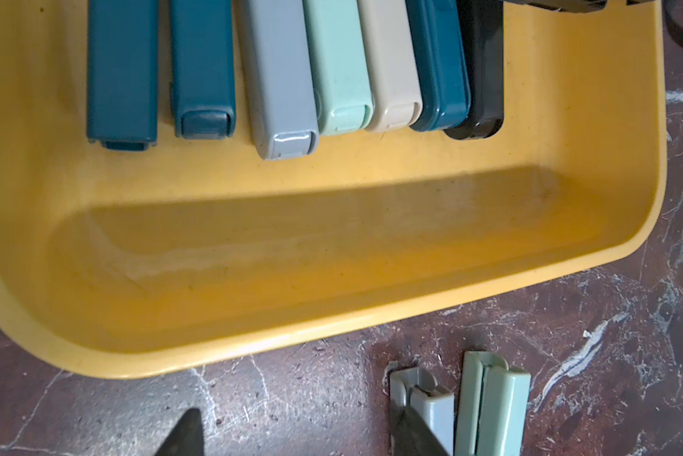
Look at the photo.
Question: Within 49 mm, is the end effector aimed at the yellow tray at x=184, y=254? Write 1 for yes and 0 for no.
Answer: 0

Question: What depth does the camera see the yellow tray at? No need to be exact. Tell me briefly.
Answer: Maybe 199 mm.

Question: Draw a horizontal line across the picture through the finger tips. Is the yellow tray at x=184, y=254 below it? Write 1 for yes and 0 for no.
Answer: 0.

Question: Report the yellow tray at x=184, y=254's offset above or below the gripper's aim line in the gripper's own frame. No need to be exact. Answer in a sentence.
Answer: The gripper should go 25 mm down.

